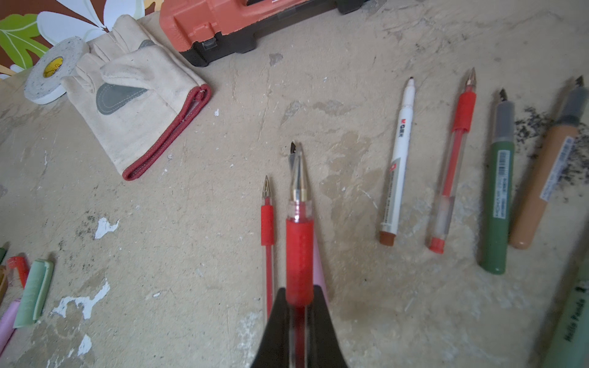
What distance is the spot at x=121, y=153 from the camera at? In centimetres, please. 22.7 centimetres
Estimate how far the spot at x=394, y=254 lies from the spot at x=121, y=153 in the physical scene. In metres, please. 0.283 metres
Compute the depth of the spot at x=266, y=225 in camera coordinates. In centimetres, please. 16.3 centimetres
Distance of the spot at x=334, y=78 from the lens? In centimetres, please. 20.0 centimetres
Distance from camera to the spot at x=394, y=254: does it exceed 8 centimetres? yes
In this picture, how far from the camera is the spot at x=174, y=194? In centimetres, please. 20.7 centimetres
